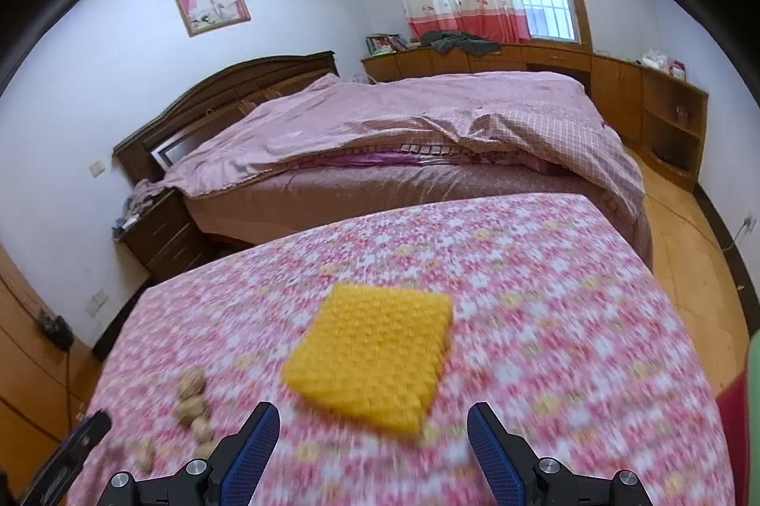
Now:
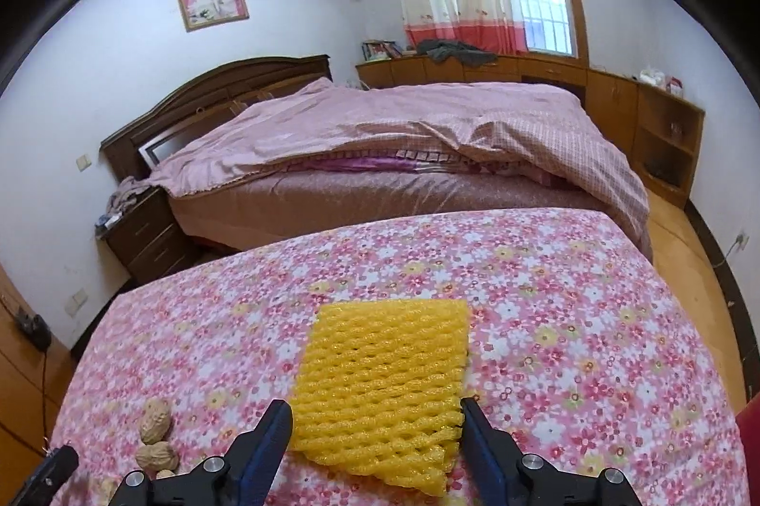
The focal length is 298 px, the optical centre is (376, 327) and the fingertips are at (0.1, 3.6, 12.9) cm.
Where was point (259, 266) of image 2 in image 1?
[277, 255]
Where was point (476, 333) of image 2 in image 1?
[450, 298]
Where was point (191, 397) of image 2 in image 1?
[222, 361]
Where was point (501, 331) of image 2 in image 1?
[472, 296]
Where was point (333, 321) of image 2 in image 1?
[336, 297]
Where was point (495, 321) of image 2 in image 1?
[467, 289]
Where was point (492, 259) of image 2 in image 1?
[470, 240]
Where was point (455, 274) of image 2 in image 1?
[437, 253]
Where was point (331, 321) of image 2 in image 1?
[335, 297]
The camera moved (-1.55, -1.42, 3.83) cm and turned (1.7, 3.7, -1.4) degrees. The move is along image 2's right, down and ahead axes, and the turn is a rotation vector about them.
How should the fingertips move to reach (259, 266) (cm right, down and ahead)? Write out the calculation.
In image 1: (277, 255)
Lens distortion: small
With the camera's turn undone = (277, 255) rotated by (-1.7, -3.7, 1.4) degrees = (258, 260)
Disparity in y = 260 - 266 = -6 px, too small to triangulate
Estimated depth ≈ 22.2 cm
Right of the camera ≈ -9.3 cm
Down from the camera ≈ -4.9 cm
Offset = (right, down, depth) - fingertips = (-9.3, -4.9, 22.2) - (0.1, 3.6, 12.9) = (-9.4, -8.5, 9.3) cm
Between the fingers? no
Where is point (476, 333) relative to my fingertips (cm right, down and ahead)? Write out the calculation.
In image 1: (450, 298)
Lens distortion: small
With the camera's turn undone = (450, 298) rotated by (-1.7, -3.7, 1.4) degrees = (430, 309)
Disparity in x = 430 - 476 = -46 px
Pixels from centre = 430 - 376 = 54 px
Depth = (focal length × move right - pixels from centre × move ahead) / disparity = (298 × (-1.55) - 54 × 3.83) / (-46) = (-461.9 - 206.82) / (-46) = -668.72 / (-46) = 14.5 cm
Right of the camera ≈ 5.1 cm
Down from the camera ≈ 0.3 cm
Offset = (right, down, depth) - fingertips = (5.1, 0.3, 14.5) - (0.1, 3.6, 12.9) = (5.0, -3.3, 1.6) cm
Between the fingers? no
